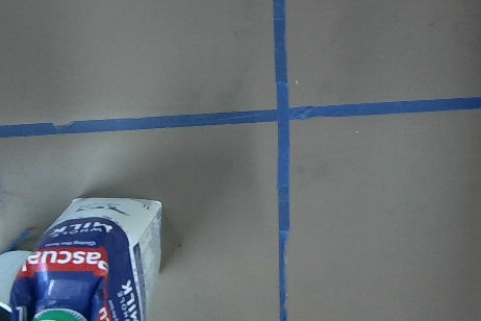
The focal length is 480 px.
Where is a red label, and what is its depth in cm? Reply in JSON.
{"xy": [62, 258], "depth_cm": 25.2}
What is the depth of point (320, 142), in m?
0.41
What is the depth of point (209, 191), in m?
0.42
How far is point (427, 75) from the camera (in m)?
0.40
